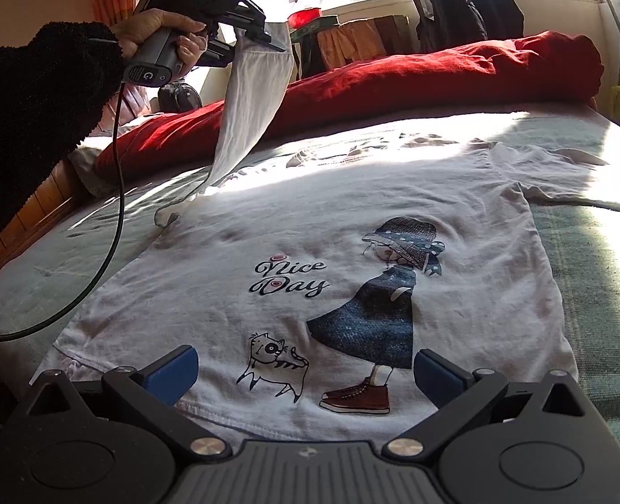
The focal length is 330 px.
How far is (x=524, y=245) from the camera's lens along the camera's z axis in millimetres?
217

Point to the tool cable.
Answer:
[121, 216]

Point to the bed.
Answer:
[611,243]

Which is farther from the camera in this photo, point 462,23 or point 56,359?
point 462,23

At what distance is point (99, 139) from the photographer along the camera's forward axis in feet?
4.338

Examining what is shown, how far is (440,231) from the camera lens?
10.62 inches

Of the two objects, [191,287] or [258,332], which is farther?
[191,287]

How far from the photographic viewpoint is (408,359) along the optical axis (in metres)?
0.177

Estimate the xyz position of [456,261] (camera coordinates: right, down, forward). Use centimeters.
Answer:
(10.9, 0.6, 23.3)

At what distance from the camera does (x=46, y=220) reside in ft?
3.732

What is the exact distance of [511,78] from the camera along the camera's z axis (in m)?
0.600

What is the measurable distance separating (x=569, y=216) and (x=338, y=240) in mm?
219

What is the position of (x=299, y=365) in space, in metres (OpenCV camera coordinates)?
(-0.006, 0.069, 0.196)

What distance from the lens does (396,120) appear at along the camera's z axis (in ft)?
2.209

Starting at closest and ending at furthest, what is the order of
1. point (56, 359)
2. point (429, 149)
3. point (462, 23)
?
point (56, 359) → point (429, 149) → point (462, 23)

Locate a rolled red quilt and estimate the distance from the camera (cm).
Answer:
(409, 81), 69.0 cm

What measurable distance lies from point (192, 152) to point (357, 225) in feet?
2.749

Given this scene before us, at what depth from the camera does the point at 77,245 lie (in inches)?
24.87

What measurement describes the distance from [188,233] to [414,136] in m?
0.361

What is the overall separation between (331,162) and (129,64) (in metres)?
0.327
